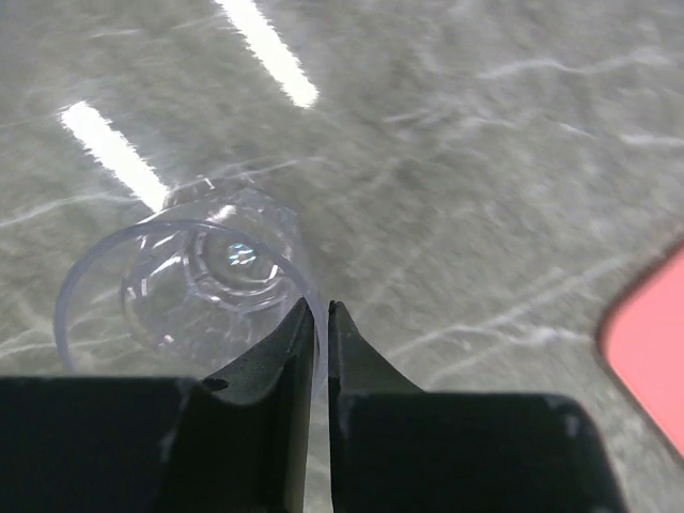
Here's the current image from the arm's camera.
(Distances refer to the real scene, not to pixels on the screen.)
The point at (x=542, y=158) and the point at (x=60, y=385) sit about 257 mm from each other.
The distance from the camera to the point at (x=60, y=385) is 34 mm.
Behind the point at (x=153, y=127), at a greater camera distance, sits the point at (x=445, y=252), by 53 mm.
